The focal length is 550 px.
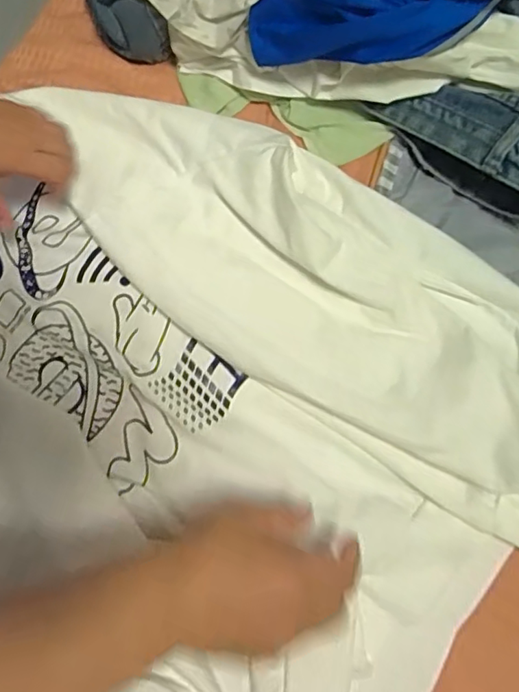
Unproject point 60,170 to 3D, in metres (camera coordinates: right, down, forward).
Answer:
(-0.172, -0.151, 0.428)

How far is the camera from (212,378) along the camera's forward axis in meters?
0.523

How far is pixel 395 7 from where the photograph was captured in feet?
1.289

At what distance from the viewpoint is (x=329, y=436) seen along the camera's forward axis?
523 millimetres

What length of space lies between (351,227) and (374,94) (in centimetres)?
13.0

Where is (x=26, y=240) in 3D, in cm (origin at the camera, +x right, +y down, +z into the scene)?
(-22.9, -10.6, 50.4)

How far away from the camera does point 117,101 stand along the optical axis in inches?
19.80

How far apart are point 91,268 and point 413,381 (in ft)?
0.980

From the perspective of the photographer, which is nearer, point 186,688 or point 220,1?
point 220,1

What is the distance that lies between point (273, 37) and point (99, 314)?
1.005 ft

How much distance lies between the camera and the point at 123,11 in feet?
1.519

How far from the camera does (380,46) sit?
16.80 inches

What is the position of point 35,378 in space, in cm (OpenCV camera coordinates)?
(-20.5, 2.0, 50.5)

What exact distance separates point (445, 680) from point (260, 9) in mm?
546

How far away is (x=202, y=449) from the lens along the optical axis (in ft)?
1.680

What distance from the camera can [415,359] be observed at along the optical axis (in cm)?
50.3

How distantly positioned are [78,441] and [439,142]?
409 millimetres

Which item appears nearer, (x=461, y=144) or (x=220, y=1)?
(x=220, y=1)

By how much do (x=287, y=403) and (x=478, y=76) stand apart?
345 millimetres

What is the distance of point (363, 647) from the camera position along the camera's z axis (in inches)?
20.10

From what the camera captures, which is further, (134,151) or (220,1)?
(134,151)
